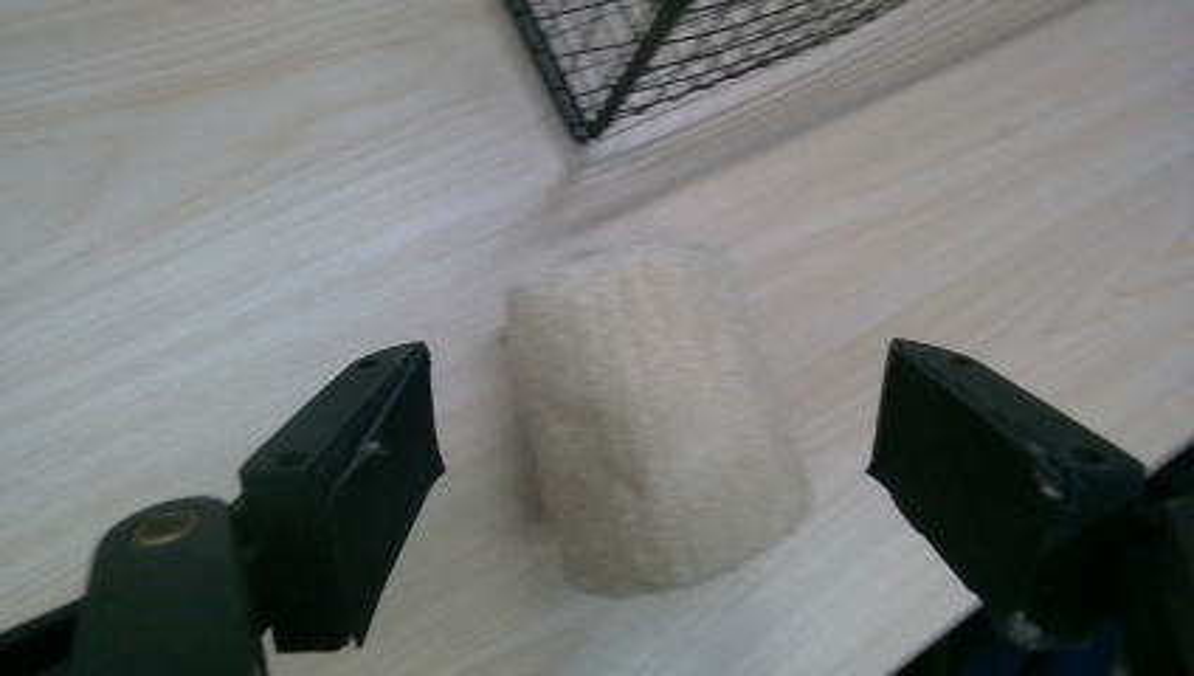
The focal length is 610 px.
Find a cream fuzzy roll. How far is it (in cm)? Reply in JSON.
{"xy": [674, 483], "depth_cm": 13.2}
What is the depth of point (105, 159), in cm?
16.2
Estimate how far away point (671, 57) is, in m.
0.21
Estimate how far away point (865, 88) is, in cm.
23.2
